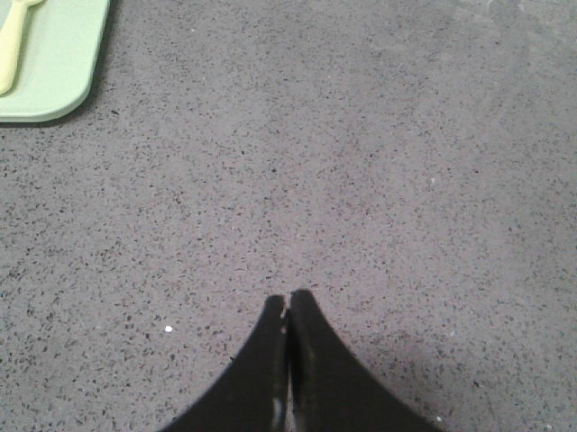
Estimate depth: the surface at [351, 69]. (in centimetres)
It's roughly 37.7 centimetres from the lens.
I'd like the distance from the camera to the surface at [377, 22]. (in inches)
16.4 inches.
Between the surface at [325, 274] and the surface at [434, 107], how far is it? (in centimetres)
17.8 centimetres or so.
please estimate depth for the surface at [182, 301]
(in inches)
Depth: 9.9 inches.
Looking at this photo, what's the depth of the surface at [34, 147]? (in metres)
About 0.304 metres.
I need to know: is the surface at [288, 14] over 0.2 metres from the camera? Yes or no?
yes
